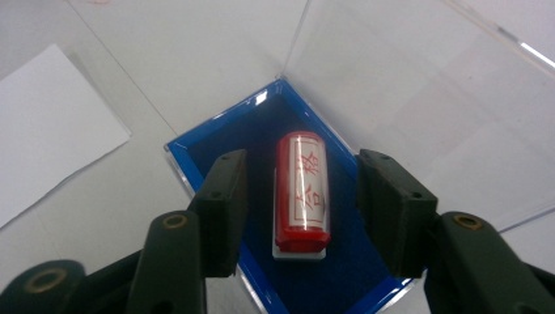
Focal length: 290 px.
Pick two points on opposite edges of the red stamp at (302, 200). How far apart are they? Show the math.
Real span ≈ 5.8 cm
Edges: (302, 131), (302, 258)
Apparent span = 258 - 131 = 127 px
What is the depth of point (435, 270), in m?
0.067
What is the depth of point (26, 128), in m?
0.187
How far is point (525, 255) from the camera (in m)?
0.150
